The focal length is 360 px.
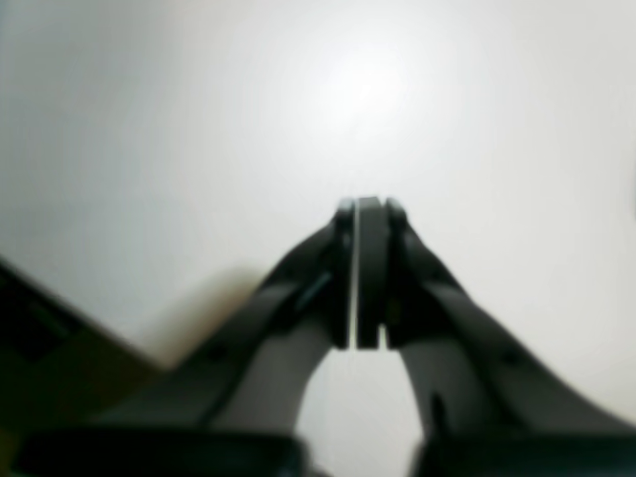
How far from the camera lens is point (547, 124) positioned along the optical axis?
0.658 ft

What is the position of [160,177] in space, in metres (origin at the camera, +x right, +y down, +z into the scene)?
(-0.059, -0.023, 0.146)

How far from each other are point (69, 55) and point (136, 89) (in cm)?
2.3

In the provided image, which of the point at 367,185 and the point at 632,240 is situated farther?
the point at 632,240

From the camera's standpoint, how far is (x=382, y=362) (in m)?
0.169

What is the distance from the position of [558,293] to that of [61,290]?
244mm

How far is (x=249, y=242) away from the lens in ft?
0.506

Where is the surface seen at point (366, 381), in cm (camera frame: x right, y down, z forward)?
(2.3, 6.7, 16.7)

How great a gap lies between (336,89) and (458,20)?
8.4 cm

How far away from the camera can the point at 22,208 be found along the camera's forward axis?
13.6 centimetres

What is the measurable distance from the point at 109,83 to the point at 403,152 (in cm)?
12.3

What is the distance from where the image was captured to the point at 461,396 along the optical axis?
6.3 centimetres

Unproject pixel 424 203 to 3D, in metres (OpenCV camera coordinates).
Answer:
(0.054, -0.018, 0.177)

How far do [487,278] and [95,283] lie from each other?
0.587 feet

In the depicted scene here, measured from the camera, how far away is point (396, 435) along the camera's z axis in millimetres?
172

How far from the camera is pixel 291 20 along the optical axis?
16.1 centimetres

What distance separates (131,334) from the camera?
0.143 metres

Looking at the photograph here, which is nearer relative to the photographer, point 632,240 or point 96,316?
point 96,316

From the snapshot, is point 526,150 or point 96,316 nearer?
point 96,316

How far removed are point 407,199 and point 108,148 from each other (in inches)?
4.95

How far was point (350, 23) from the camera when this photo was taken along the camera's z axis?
6.62 inches
